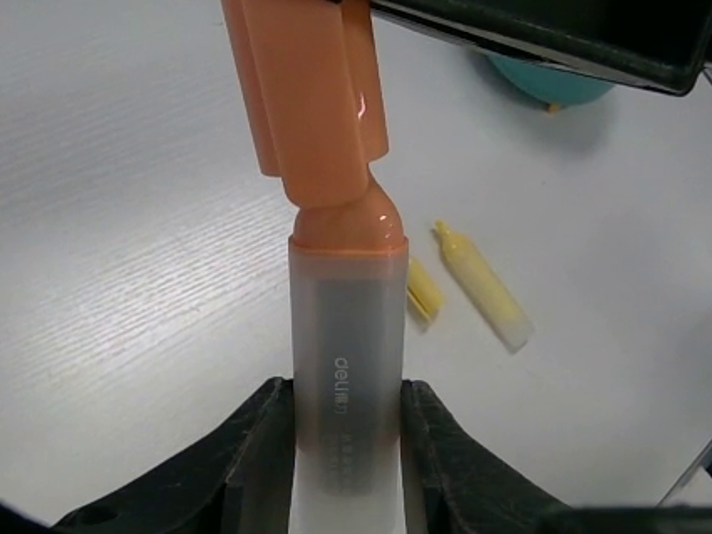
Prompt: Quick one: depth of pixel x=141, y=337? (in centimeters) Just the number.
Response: 36.0

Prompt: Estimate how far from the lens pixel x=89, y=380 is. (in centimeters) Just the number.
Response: 34.1

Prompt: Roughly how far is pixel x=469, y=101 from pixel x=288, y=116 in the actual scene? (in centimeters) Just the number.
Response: 44.8

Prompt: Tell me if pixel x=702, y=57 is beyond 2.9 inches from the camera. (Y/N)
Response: Y

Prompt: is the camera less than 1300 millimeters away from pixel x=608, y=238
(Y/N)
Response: Y

